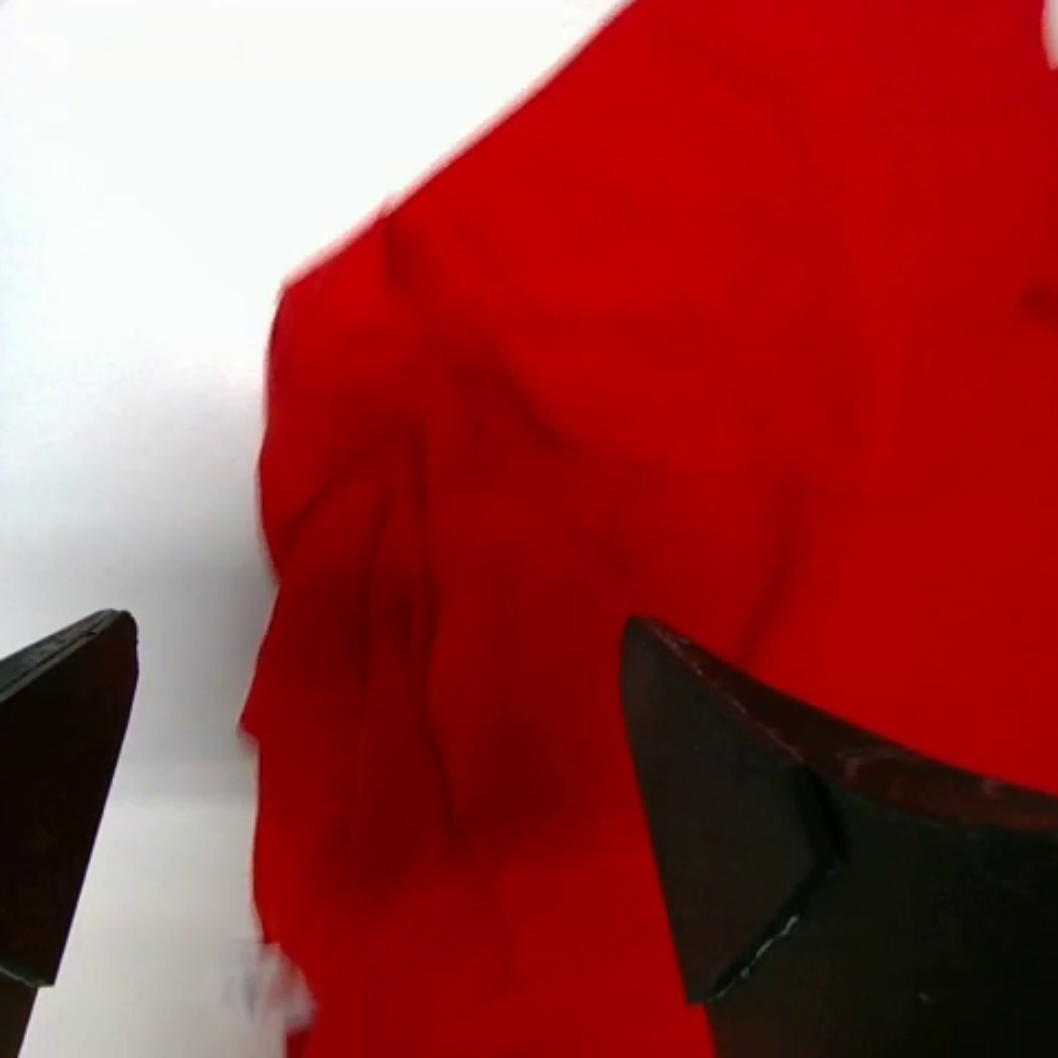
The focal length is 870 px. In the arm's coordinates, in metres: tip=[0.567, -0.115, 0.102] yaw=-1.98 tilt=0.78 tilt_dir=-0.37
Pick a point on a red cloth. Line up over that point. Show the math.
Red cloth: pixel (741, 351)
Going straight down, the gripper lands at: (397, 567)
Offset right in the picture ~ 0.085 m
Offset up in the picture ~ 0.055 m
Picture right, in the arm's axes = (cos(yaw), sin(yaw)) = (cos(-1.98), sin(-1.98)) = (-0.398, -0.917)
Picture up, in the arm's axes = (-sin(yaw), cos(yaw)) = (0.917, -0.398)
Move = offset right * picture right + offset up * picture up = 0.085 * (-0.398, -0.917) + 0.055 * (0.917, -0.398) = (0.017, -0.100) m
Goal = tip + move = (0.567, -0.115) + (0.017, -0.100) = (0.584, -0.215) m
Distance to move = sqrt(0.017**2 + (-0.100)**2) = 0.101 m
Lined up before moving (within 0.02 m)? 0.101 >= 0.02, so no
